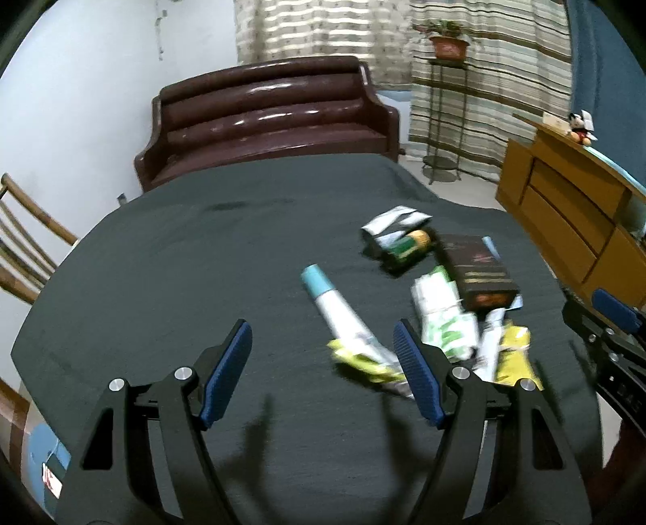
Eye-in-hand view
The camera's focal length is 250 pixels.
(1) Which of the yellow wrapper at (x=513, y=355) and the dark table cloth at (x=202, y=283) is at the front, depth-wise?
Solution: The yellow wrapper
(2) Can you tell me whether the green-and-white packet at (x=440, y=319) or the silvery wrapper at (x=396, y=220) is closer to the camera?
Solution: The green-and-white packet
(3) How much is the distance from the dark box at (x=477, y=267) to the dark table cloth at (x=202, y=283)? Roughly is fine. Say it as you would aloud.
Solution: Two hundred fifty-three millimetres
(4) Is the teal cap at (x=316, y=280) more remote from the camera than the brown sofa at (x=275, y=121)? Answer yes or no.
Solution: No
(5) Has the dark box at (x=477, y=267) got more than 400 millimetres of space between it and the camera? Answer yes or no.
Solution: No
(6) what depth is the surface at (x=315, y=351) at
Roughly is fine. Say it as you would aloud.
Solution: One hundred sixty-nine millimetres
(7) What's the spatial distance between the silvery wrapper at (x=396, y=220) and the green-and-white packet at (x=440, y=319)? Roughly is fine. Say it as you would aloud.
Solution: One hundred nineteen millimetres
